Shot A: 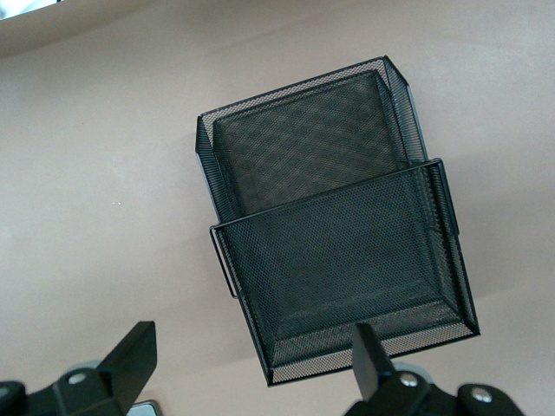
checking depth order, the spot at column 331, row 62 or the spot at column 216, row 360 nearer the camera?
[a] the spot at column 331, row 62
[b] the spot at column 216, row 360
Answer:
a
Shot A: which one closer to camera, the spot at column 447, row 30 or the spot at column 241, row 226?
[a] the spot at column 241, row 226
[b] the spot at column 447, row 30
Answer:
a
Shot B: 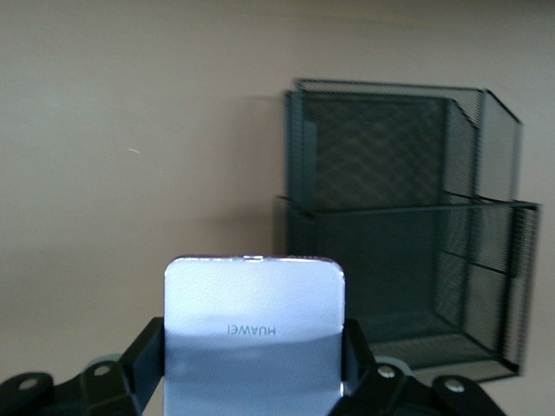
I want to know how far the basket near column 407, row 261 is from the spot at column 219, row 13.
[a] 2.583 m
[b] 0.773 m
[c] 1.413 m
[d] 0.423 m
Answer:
d
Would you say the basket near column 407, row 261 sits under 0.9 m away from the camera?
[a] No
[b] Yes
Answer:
b
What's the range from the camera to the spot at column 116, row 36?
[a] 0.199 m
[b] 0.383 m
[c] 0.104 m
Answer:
b
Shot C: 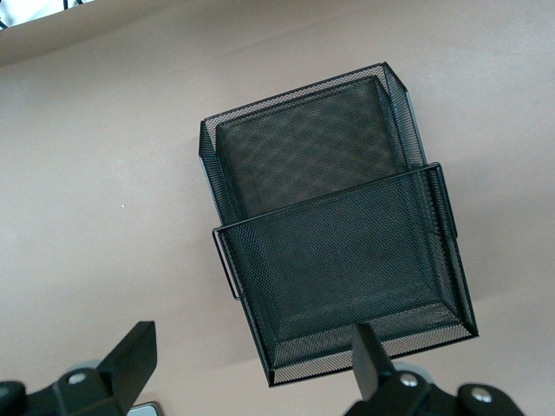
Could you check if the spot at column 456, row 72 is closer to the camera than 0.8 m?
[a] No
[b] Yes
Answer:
b
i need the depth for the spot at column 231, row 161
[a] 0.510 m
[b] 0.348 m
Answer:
a
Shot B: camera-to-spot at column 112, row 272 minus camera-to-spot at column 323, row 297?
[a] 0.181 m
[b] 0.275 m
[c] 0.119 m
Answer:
b
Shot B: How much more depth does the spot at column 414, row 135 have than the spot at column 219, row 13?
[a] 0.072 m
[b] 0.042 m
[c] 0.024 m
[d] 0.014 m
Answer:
a
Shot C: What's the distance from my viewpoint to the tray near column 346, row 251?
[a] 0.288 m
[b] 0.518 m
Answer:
b
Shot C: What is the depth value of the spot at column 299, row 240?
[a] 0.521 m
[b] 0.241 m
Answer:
a
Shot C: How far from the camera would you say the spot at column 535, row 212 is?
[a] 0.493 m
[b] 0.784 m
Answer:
a
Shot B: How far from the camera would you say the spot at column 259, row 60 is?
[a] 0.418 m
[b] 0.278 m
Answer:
a
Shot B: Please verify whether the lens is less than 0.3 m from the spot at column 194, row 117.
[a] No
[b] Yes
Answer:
a
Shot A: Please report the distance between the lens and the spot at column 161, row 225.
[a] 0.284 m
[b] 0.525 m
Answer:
b
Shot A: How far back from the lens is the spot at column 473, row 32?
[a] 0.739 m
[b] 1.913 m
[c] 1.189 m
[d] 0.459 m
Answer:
d
